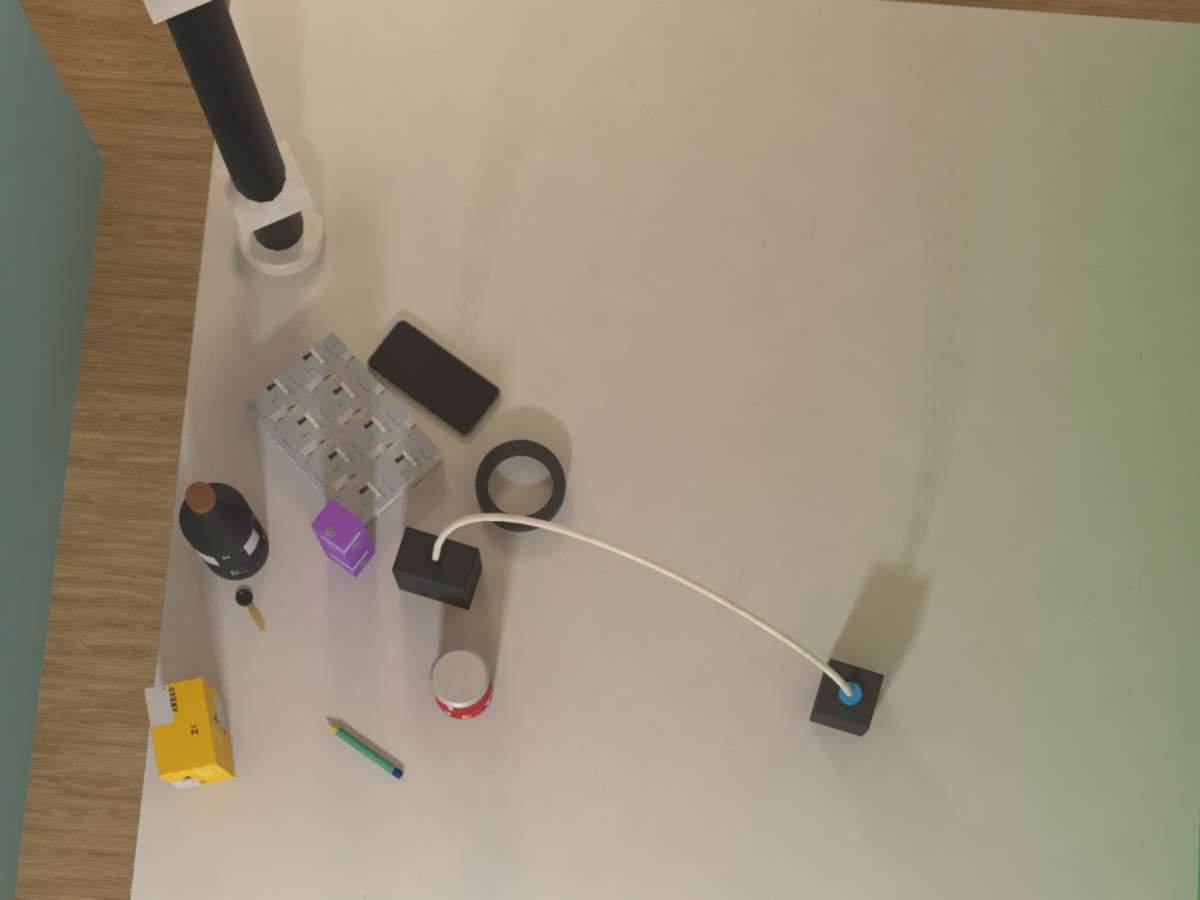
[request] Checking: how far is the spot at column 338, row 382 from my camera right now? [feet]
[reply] 10
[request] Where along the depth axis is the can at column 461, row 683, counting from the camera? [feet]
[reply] 9
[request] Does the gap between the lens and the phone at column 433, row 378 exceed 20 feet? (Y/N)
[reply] N
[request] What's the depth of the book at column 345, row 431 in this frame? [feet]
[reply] 10
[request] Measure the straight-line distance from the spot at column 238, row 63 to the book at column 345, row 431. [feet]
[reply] 2
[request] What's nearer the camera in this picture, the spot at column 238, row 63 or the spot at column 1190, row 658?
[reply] spot at column 238, row 63
